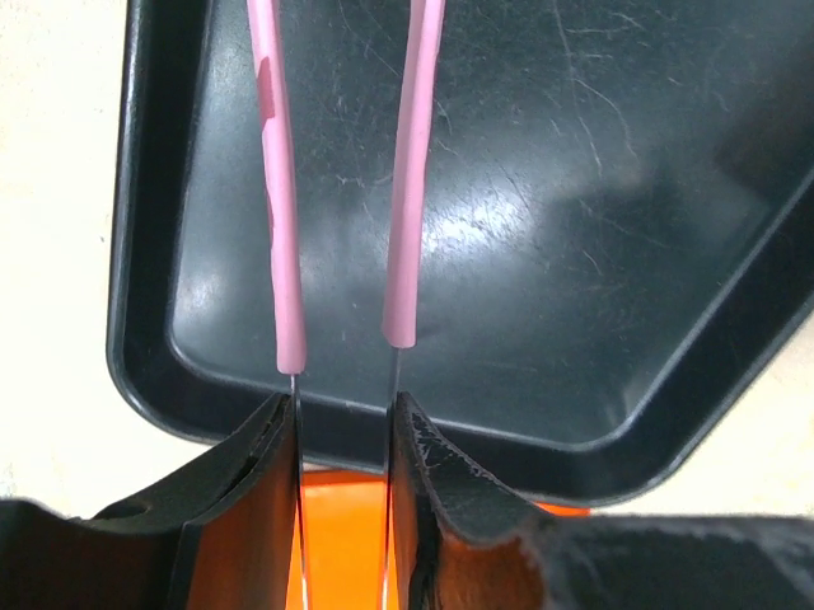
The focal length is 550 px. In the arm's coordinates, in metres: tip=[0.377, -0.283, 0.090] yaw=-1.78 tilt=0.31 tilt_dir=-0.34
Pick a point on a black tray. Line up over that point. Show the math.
Black tray: at (668, 149)
Where the gripper would land: (345, 283)
Gap right in the picture ≈ 0.111 m
Gap up in the picture ≈ 0.051 m
Picture right, in the arm's axes = (cos(yaw), sin(yaw)) = (cos(-1.78), sin(-1.78)) = (-0.208, -0.978)
Picture up, in the arm's axes = (-sin(yaw), cos(yaw)) = (0.978, -0.208)
Move = gap right × picture right + gap up × picture up = 0.111 × (-0.208, -0.978) + 0.051 × (0.978, -0.208) = (0.027, -0.119) m
Target = tip + move = (0.377, -0.283) + (0.027, -0.119) = (0.404, -0.402) m
Length of the move = √(0.027² + (-0.119)²) = 0.122 m
Lined up before moving (within 0.02 m)? 0.122 ≥ 0.02, so no
